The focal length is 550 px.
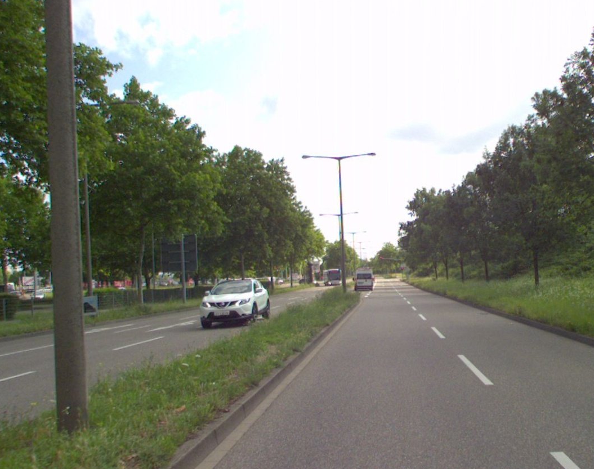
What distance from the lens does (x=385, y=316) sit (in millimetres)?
20753

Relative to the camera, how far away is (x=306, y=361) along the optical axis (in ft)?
32.9

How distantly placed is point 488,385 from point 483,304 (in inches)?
708

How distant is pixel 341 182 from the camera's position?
132ft

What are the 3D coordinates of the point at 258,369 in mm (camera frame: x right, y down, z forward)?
(-479, 1839, 7561)

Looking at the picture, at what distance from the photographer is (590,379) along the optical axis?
24.1 feet

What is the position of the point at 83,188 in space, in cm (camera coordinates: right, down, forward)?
(-722, -151, 2058)

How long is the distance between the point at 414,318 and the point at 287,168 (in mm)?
40901

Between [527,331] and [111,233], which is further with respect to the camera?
[111,233]

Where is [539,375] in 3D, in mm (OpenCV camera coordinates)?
(3686, 2097, 7675)

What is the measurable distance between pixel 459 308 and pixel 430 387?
18.0m

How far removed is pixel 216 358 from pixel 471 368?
4.08 m

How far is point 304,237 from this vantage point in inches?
2837

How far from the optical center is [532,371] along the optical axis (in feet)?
26.5

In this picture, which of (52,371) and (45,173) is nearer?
(52,371)

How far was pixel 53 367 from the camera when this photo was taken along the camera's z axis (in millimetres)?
11190

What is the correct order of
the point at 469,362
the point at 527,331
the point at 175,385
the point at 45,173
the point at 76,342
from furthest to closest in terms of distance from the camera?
the point at 45,173 → the point at 76,342 → the point at 527,331 → the point at 469,362 → the point at 175,385

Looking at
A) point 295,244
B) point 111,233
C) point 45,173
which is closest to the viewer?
point 45,173

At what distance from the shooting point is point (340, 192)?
40.2 metres

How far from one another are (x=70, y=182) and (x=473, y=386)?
1756cm

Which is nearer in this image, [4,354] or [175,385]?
[175,385]

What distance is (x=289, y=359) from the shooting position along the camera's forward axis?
9043 millimetres

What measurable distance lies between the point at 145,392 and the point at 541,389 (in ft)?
15.9
